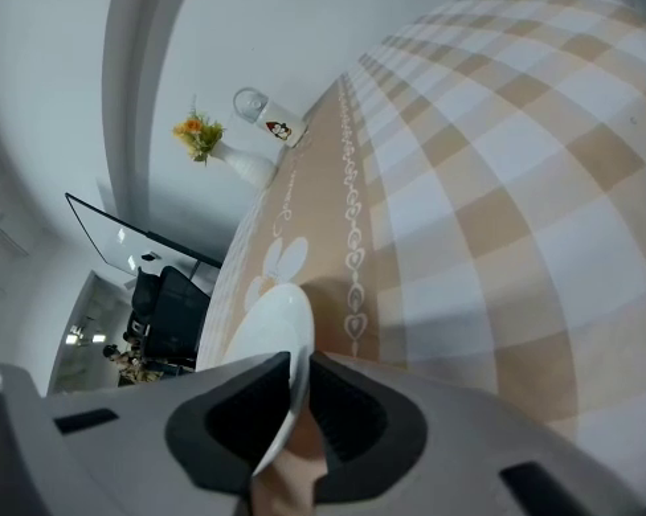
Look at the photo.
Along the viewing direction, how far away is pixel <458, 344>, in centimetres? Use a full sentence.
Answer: The range from the camera to pixel <458, 344> is 7.1 cm.
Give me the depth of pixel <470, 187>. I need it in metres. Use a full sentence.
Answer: Pixel <470, 187> sits 0.091 m from the camera.
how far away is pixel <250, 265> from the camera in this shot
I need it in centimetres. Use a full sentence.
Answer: From the lens, pixel <250, 265> is about 36.9 cm away.
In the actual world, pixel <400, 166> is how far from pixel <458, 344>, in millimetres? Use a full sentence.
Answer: The 3D distance between pixel <400, 166> and pixel <458, 344> comes to 126 mm.
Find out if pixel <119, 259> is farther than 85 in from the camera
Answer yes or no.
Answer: No.
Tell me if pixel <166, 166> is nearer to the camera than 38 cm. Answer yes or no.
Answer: No.
